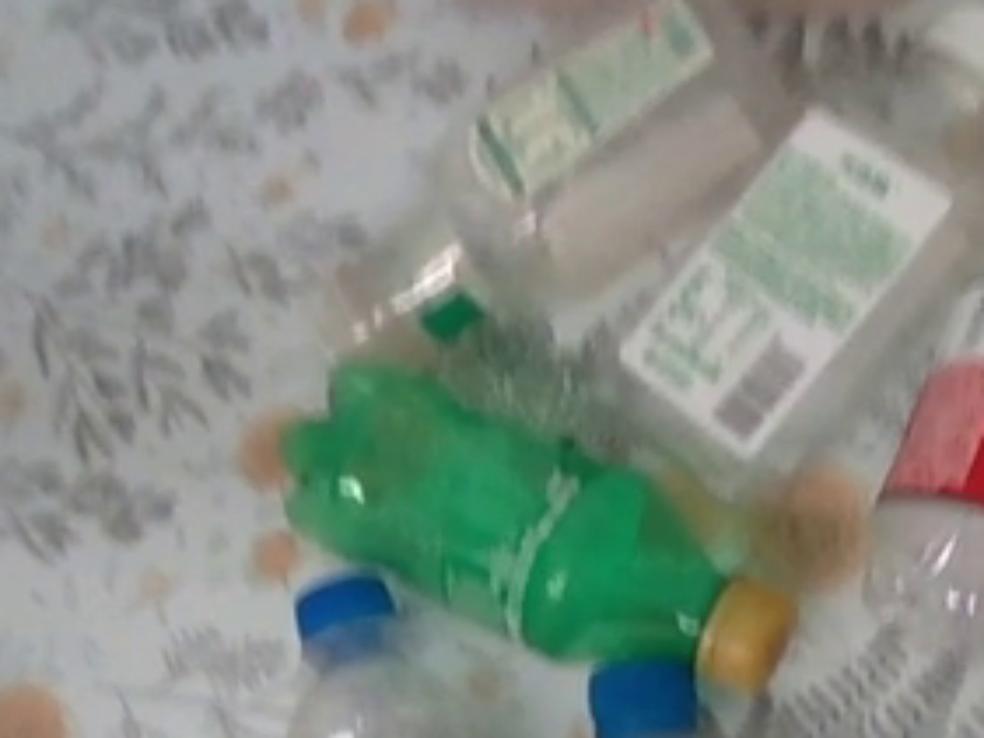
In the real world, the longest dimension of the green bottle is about 6.3 inches.
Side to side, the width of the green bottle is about 2.2 inches.
